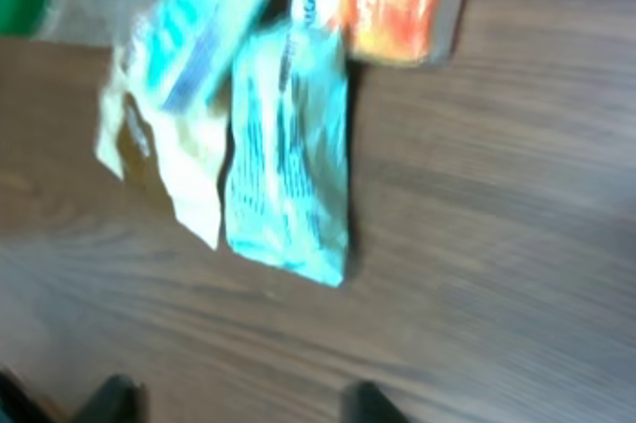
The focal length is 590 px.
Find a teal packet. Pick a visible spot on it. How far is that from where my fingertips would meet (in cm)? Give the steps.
Where the fingertips would meet: pixel (255, 407), depth ≈ 9.5 cm
Teal packet: pixel (288, 112), depth ≈ 26.5 cm
Forward = object depth − fingertip depth = 26.5 − 9.5 = 17.0 cm
Right of the fingertips ≈ 1.4 cm
Down from the fingertips ≈ -7.0 cm
Distance = √(forward² + right² + down²) = √(17.0² + 1.4² + (-7.0)²) = 18.4 cm
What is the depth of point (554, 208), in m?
0.23
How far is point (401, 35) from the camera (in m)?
0.24
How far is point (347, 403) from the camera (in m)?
0.30
